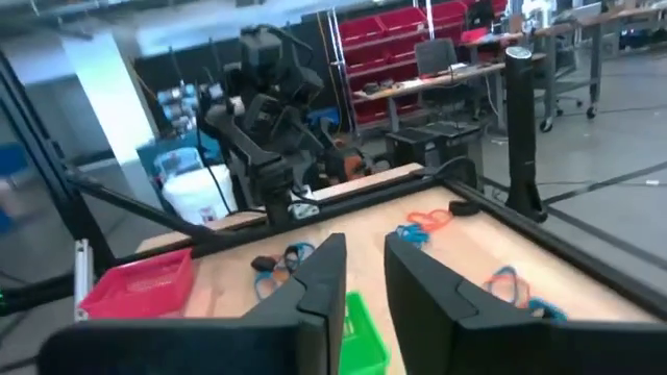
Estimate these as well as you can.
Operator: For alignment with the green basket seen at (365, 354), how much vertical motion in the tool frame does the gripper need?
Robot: down: 239 millimetres
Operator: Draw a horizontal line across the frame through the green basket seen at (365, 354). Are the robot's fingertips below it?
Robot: no
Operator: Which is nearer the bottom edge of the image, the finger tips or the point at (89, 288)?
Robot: the point at (89, 288)
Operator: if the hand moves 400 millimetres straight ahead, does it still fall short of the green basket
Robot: no
